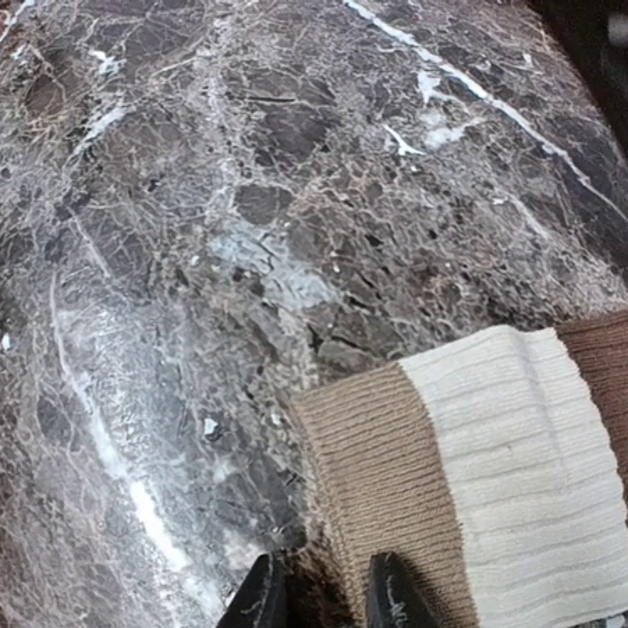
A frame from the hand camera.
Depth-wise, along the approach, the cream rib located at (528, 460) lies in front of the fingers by 1.7 cm.
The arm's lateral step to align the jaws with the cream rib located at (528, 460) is 4.6 cm right.
